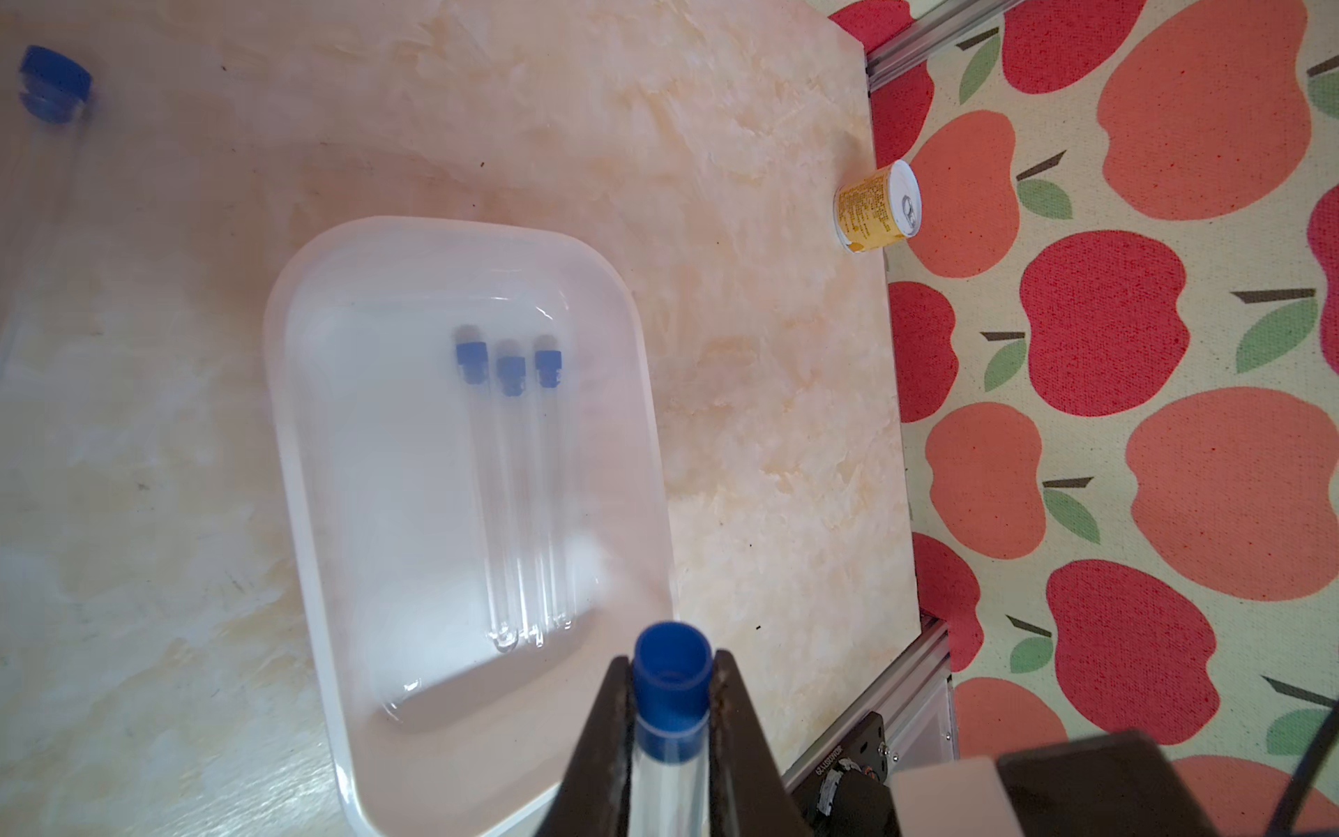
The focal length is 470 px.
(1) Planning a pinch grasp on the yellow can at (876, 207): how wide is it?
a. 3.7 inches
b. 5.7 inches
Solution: a
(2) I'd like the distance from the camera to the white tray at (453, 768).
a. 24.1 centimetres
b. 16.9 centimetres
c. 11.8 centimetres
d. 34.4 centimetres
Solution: a
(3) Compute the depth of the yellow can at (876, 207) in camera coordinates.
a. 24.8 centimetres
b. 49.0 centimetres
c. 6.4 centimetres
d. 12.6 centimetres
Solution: b
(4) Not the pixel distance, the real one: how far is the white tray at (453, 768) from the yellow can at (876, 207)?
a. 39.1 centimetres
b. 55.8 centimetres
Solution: b
